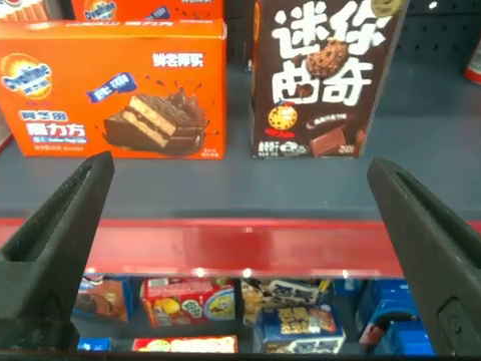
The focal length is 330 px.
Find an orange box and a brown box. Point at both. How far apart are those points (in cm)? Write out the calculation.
Orange box: at (104, 85), depth ~ 23.4 cm
Brown box: at (325, 40), depth ~ 21.0 cm
Gap in the image plane ~ 15.2 cm
Depth gap = 23.4 - 21.0 = 2.4 cm
Straight-line distance = sqrt(gap in the image plane**2 + depth gap**2) = sqrt(15.2**2 + 2.4**2) = 15.4 cm
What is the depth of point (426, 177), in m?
0.255
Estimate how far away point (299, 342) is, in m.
0.418
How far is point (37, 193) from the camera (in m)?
0.249
